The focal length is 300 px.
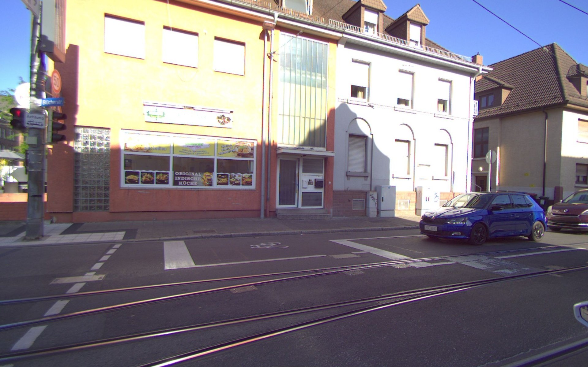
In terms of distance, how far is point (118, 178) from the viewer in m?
9.82

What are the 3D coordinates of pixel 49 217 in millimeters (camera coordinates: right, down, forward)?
(-7527, 935, 9180)

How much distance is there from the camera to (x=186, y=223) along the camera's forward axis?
9.73 metres

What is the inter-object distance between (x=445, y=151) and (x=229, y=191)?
1162 cm

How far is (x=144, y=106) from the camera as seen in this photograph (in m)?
9.99

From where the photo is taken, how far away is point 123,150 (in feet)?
32.5

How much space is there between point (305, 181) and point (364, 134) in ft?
12.2

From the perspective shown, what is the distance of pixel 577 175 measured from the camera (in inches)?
855

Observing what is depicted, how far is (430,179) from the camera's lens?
15601 mm

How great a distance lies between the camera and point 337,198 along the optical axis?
13145mm

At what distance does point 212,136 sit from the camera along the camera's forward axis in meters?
11.0

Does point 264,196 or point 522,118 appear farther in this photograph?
point 522,118

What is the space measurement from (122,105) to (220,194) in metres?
4.22

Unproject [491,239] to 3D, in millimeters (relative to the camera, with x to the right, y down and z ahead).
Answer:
(5626, 1476, 8671)

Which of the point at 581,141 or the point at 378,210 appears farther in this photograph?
the point at 581,141

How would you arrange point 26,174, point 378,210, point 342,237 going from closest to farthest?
point 342,237 → point 378,210 → point 26,174

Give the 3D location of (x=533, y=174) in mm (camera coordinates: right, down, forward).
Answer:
(16711, -792, 21280)

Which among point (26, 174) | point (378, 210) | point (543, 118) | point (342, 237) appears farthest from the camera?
point (543, 118)

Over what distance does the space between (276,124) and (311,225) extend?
4.22 m

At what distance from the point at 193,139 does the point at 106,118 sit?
269cm

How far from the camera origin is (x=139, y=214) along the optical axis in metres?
10.1

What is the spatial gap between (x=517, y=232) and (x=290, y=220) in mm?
6971

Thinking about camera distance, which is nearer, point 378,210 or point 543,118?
point 378,210
